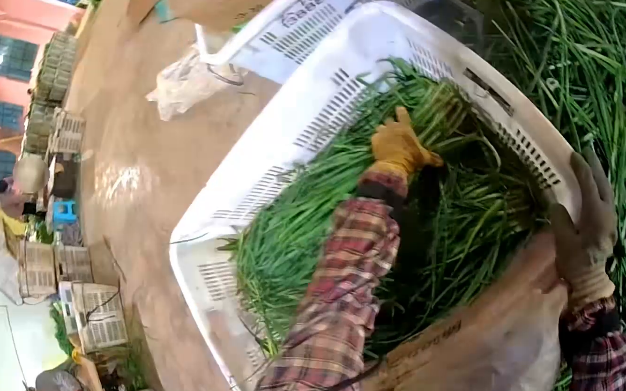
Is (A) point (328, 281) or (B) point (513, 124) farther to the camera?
(B) point (513, 124)

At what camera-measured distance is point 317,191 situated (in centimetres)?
53.4

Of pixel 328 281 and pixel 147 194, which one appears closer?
pixel 328 281

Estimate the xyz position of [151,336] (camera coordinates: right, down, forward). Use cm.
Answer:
(-83.4, 76.5, 121.7)

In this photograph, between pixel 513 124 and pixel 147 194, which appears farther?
pixel 147 194

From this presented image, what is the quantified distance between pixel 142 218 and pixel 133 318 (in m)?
0.62

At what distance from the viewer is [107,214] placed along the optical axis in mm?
1560

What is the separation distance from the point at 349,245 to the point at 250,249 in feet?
1.23

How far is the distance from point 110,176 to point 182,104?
0.97 metres

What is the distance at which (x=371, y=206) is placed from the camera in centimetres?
33.3

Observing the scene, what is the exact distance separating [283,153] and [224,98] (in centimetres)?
59.5

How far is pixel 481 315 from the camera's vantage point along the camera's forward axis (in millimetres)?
278

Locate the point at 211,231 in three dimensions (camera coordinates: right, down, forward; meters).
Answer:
(-0.217, 0.079, 0.594)

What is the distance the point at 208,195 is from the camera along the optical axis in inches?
21.49

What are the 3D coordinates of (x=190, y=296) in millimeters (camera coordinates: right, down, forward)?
(-257, 218, 549)

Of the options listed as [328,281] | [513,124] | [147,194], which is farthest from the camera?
[147,194]

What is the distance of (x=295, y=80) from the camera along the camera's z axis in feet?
1.46

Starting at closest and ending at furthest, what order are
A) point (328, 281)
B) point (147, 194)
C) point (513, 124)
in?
point (328, 281) < point (513, 124) < point (147, 194)

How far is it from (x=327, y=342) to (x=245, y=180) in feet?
1.32

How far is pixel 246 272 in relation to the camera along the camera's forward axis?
24.65 inches

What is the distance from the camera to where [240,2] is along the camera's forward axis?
1.622 ft

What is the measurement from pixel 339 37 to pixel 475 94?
0.23 metres

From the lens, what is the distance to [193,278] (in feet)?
1.88
